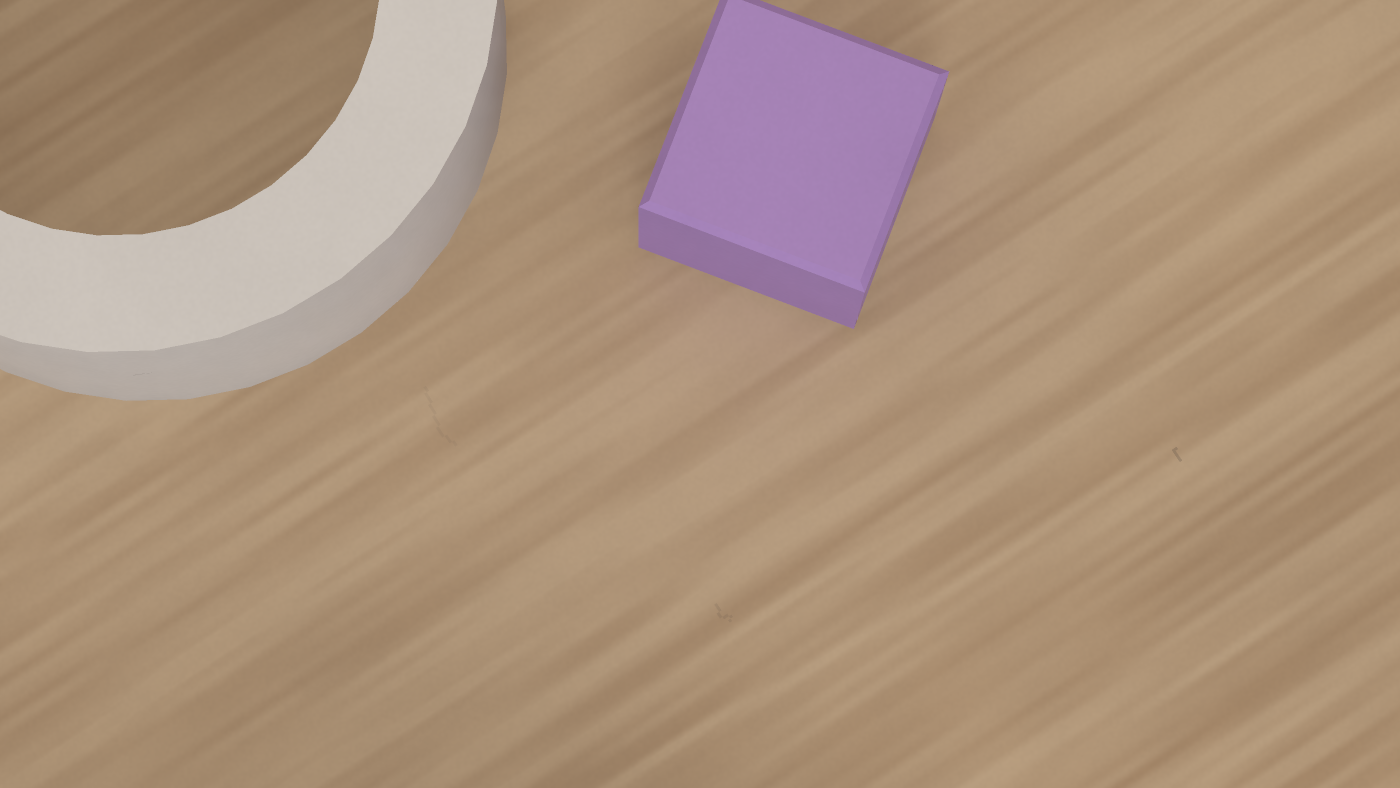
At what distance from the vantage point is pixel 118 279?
0.63 meters

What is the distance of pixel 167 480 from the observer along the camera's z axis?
0.68 m

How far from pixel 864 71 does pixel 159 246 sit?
0.11 metres

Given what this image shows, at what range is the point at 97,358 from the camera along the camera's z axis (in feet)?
2.08

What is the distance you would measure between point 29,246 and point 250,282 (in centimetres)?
3.2

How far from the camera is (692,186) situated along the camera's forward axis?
25.45 inches

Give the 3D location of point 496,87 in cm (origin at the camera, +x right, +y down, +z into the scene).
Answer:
(-3.1, -4.6, 66.5)

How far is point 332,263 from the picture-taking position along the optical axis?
63.1 centimetres

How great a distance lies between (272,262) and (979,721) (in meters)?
0.13

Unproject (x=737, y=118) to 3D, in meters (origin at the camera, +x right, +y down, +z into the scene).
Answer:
(0.006, -0.041, 0.648)

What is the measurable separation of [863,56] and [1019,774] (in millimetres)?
112

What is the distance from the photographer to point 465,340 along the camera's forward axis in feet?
2.23

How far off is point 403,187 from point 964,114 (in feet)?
0.33

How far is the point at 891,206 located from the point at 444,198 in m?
0.07

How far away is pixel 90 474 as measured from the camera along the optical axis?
26.56 inches

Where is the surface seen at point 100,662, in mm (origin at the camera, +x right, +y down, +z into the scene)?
(-91, 41, 671)

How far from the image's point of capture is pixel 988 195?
26.89 inches

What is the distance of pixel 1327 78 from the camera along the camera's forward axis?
686 mm
